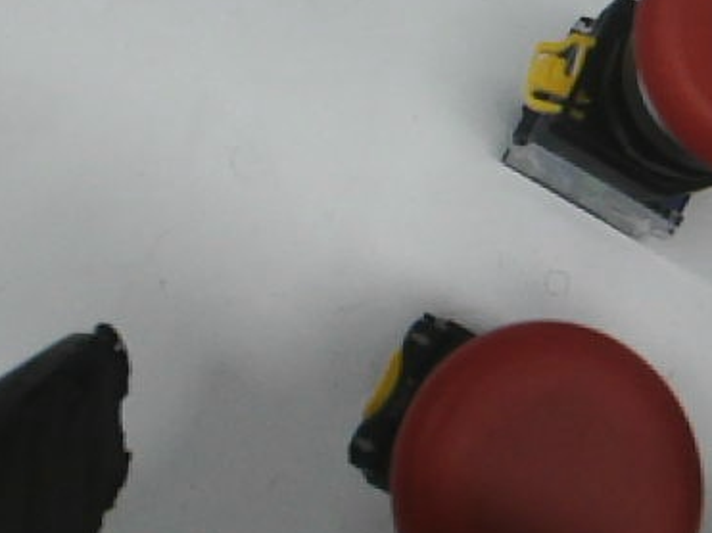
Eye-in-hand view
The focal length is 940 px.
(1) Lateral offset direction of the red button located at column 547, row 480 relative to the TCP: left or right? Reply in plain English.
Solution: Right, as far as I can tell.
